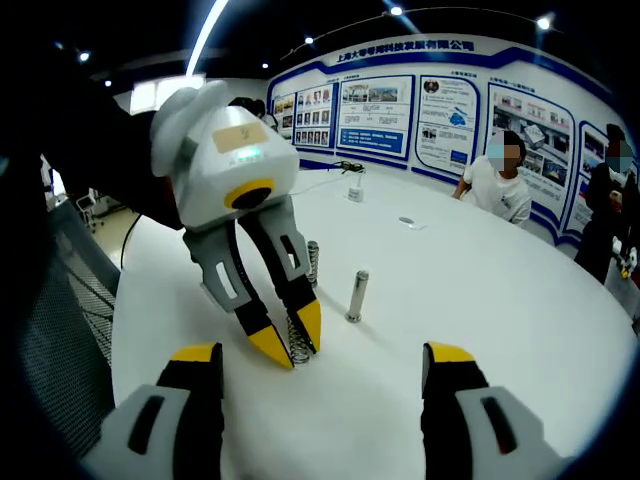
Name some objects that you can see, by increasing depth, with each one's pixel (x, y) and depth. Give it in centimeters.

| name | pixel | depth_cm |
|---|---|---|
| metal pin | [354, 315] | 20.5 |
| small white bottle | [355, 193] | 57.0 |
| blue white poster board | [446, 134] | 162.8 |
| blue white poster board | [375, 114] | 218.5 |
| blue white poster board | [315, 106] | 288.2 |
| blue white poster board | [283, 105] | 354.1 |

